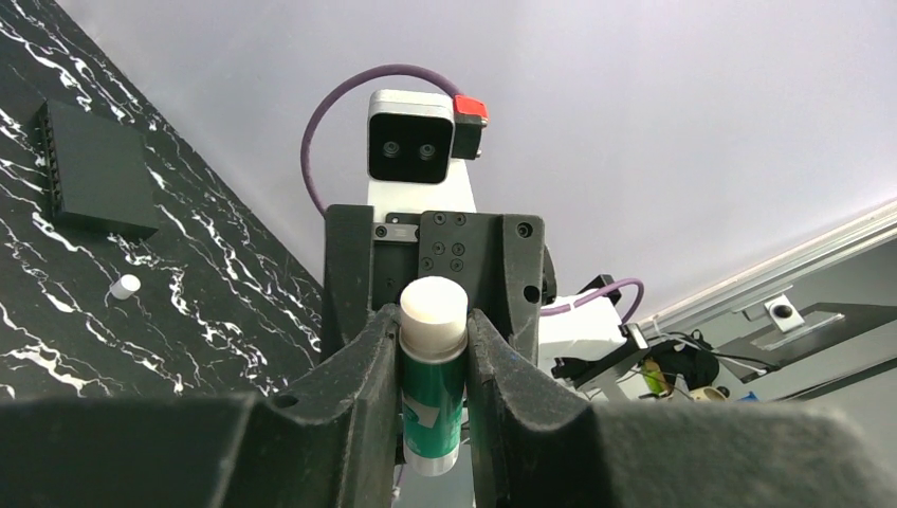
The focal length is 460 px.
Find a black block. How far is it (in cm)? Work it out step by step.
Position in the image: (101, 191)
Endpoints: (49, 174), (144, 164)
Apparent size = sqrt((144 - 49)^2 + (174 - 164)^2) = 96 px
Physical size: about 10.4 cm
Depth = focal length * physical size / apparent size = 460 * 10.4 / 96 = 49.8 cm
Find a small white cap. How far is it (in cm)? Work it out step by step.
Position in the image: (434, 295)
Endpoints: (433, 276), (433, 360)
Apparent size = 360 - 276 = 84 px
Physical size: about 2.2 cm
Depth = focal length * physical size / apparent size = 460 * 2.2 / 84 = 12.0 cm
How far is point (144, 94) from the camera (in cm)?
69.6
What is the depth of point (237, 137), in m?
0.748
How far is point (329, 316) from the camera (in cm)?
19.9
